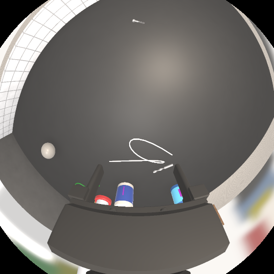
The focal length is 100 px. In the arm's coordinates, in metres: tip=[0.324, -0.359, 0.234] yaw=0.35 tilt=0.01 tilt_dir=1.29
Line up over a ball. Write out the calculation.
Ball: pixel (48, 150)
Going straight down, the gripper lands at: (137, 124)
Error right in the picture ≈ -0.343 m
Error up in the picture ≈ -0.072 m
Picture right, in the arm's axes = (cos(yaw), sin(yaw)) = (cos(0.35), sin(0.35)) = (0.939, 0.343)
Picture up, in the arm's axes = (-sin(yaw), cos(yaw)) = (-0.343, 0.939)
Move = error right × picture right + error up × picture up = -0.343 × (0.939, 0.343) + (-0.072) × (-0.343, 0.939) = (-0.297, -0.185) m
Goal = tip + move = (0.324, -0.359) + (-0.297, -0.185) = (0.027, -0.544) m
Distance to move = √((-0.297)² + (-0.185)²) = 0.350 m
Already lined up (within 0.02 m)? 0.350 ≥ 0.02, so no
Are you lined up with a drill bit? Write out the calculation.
Drill bit: pixel (164, 167)
Going straight down, the gripper lands at: (137, 124)
Error right in the picture ≈ 0.096 m
Error up in the picture ≈ -0.159 m
Picture right, in the arm's axes = (cos(yaw), sin(yaw)) = (cos(0.35), sin(0.35)) = (0.939, 0.343)
Picture up, in the arm's axes = (-sin(yaw), cos(yaw)) = (-0.343, 0.939)
Move = error right × picture right + error up × picture up = 0.096 × (0.939, 0.343) + (-0.159) × (-0.343, 0.939) = (0.145, -0.116) m
Goal = tip + move = (0.324, -0.359) + (0.145, -0.116) = (0.469, -0.475) m
Distance to move = √(0.145² + (-0.116)²) = 0.186 m
Lined up (within 0.02 m)? 0.186 ≥ 0.02, so no
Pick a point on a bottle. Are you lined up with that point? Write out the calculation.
Bottle: pixel (124, 195)
Going straight down, the gripper lands at: (137, 124)
Error right in the picture ≈ -0.051 m
Error up in the picture ≈ -0.239 m
Picture right, in the arm's axes = (cos(yaw), sin(yaw)) = (cos(0.35), sin(0.35)) = (0.939, 0.343)
Picture up, in the arm's axes = (-sin(yaw), cos(yaw)) = (-0.343, 0.939)
Move = error right × picture right + error up × picture up = -0.051 × (0.939, 0.343) + (-0.239) × (-0.343, 0.939) = (0.034, -0.242) m
Goal = tip + move = (0.324, -0.359) + (0.034, -0.242) = (0.358, -0.601) m
Distance to move = √(0.034² + (-0.242)²) = 0.244 m
Lined up (within 0.02 m)? 0.244 ≥ 0.02, so no
